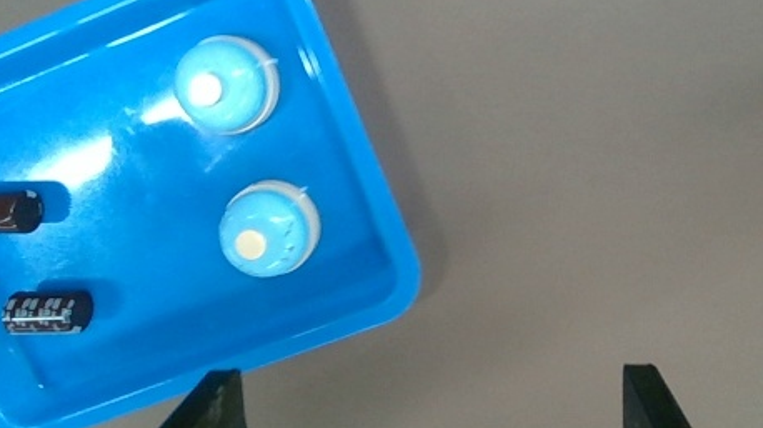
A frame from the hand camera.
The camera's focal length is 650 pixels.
<question>Would the gripper have to move left or right to meet the electrolytic capacitor near column 32, row 312?
(A) left (B) right</question>
<answer>(A) left</answer>
<question>In the direction the gripper is pointing, how far off is the electrolytic capacitor near column 32, row 312?
(A) 255 millimetres (B) 379 millimetres</question>
<answer>(A) 255 millimetres</answer>
